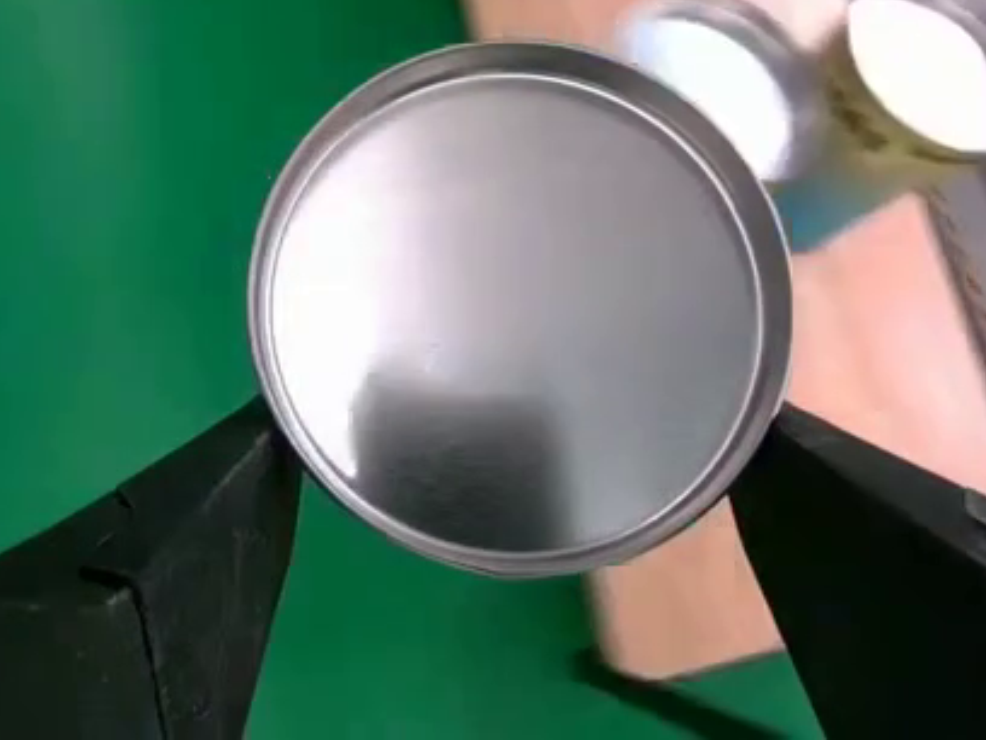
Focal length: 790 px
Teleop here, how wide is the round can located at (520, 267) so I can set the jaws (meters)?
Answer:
I'd put it at 0.065 m.
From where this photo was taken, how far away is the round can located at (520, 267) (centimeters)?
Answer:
I'd estimate 9.9 cm.
